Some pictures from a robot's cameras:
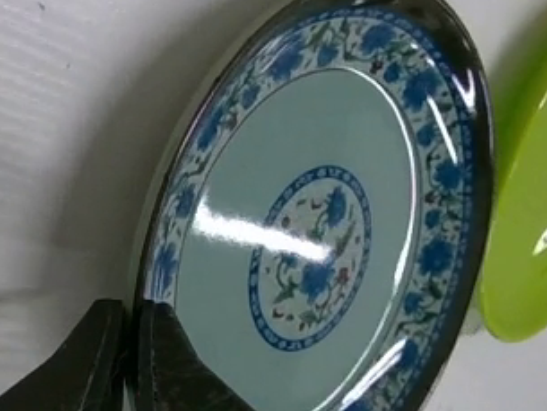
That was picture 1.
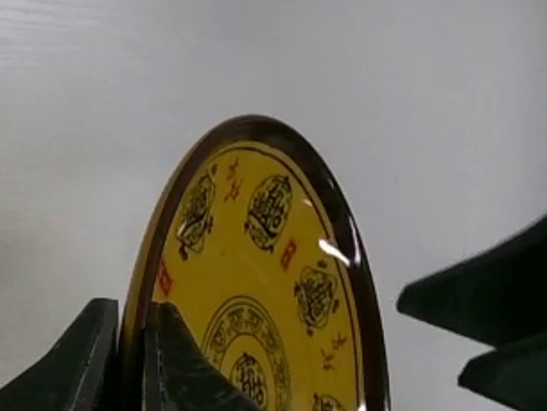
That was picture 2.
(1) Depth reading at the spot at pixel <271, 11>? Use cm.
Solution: 39.4
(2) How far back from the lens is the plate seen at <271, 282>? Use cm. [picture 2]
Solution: 20.7
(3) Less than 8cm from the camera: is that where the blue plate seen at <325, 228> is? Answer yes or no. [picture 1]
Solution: no
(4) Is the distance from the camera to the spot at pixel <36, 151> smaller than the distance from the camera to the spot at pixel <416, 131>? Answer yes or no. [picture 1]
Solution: yes
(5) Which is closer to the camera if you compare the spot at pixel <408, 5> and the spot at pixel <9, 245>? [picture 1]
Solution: spot at pixel <9, 245>
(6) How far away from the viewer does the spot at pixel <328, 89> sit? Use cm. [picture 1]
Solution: 18.5
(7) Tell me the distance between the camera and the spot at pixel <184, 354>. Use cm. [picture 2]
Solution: 10.7
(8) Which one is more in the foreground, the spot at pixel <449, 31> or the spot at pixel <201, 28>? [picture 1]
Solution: spot at pixel <201, 28>
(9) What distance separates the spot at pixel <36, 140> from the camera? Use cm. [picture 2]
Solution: 28.5
